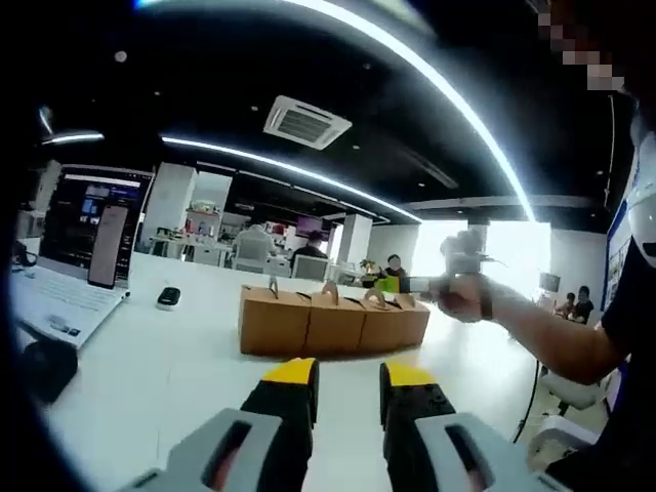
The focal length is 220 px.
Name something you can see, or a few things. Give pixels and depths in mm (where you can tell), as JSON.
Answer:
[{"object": "paper boxes", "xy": [333, 320], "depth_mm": 326}, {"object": "white table", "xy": [154, 379]}]

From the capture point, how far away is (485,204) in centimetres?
342.9

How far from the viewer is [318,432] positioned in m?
0.15

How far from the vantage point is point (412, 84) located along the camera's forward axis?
4.789ft

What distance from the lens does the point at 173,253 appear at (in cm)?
329.7

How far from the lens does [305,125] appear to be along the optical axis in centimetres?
217.9

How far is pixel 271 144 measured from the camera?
2964mm

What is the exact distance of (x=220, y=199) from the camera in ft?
11.13

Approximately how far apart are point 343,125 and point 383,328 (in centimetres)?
242.2

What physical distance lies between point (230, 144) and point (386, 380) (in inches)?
159.23

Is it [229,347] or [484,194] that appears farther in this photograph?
[484,194]

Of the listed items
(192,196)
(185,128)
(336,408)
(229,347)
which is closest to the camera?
(336,408)

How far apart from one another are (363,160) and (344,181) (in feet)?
3.46

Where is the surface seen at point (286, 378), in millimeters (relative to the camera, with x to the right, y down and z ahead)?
(-27, 54, 88)

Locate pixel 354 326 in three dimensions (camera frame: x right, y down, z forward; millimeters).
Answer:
(17, 104, 349)

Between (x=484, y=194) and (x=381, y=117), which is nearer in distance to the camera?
(x=381, y=117)

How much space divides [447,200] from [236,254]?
13.426 feet

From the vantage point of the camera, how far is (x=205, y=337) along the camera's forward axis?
265 mm
